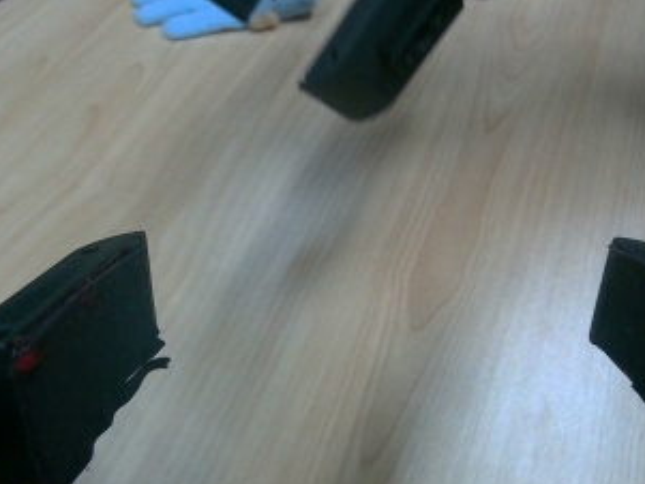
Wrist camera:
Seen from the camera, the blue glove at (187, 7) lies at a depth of 320mm.
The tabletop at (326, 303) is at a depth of 213mm.
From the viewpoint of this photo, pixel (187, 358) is 202mm away.
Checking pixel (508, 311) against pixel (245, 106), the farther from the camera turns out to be pixel (245, 106).
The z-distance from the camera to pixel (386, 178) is 247mm.
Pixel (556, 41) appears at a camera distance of 300mm.
